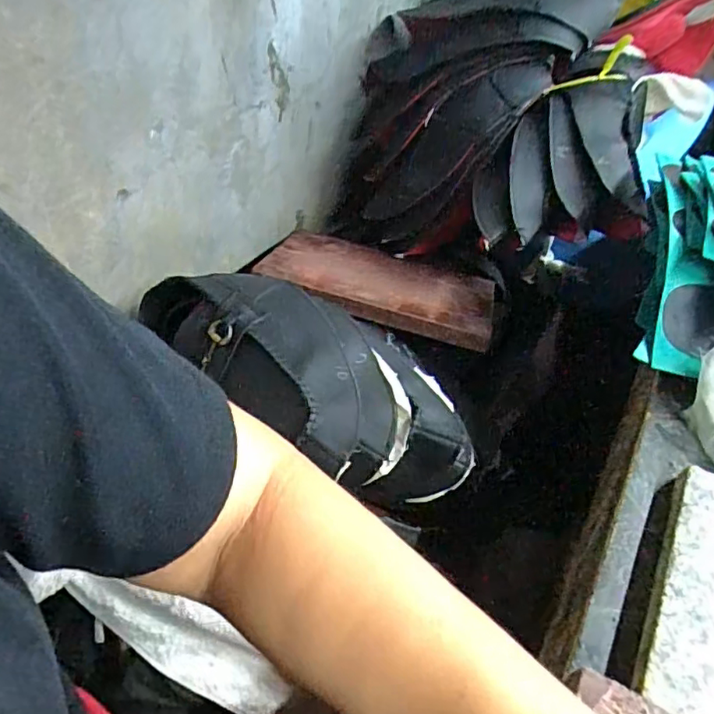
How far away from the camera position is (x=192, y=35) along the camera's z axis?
51.4 centimetres

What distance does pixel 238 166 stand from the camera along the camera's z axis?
64.9 cm

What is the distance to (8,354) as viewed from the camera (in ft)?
0.529

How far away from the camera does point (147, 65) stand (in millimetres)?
487

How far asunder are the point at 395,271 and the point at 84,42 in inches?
16.41

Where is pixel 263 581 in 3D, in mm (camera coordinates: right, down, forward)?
(-40, 95, 245)

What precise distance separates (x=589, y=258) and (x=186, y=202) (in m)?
0.552

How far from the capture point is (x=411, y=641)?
228 millimetres

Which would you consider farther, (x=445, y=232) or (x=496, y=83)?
(x=445, y=232)

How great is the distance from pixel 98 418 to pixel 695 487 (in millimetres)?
360

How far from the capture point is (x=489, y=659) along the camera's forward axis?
0.232 meters

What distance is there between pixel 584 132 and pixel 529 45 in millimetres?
127

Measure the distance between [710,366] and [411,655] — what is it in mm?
328

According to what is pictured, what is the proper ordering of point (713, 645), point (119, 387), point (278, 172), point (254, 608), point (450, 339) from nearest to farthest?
point (119, 387) → point (254, 608) → point (713, 645) → point (450, 339) → point (278, 172)

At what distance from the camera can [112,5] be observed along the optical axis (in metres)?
0.448

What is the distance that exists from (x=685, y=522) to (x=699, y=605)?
2.03 inches

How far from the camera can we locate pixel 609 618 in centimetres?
33.2

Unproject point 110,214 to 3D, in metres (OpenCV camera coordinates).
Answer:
(-0.218, -0.126, 0.514)

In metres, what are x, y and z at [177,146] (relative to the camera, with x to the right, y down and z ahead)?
(-0.174, -0.203, 0.563)

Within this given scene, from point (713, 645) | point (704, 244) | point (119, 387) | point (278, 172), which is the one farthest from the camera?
point (278, 172)

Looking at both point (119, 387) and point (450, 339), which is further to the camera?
point (450, 339)

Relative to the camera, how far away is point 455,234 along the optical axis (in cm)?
74.3

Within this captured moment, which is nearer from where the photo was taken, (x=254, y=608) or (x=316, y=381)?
(x=254, y=608)
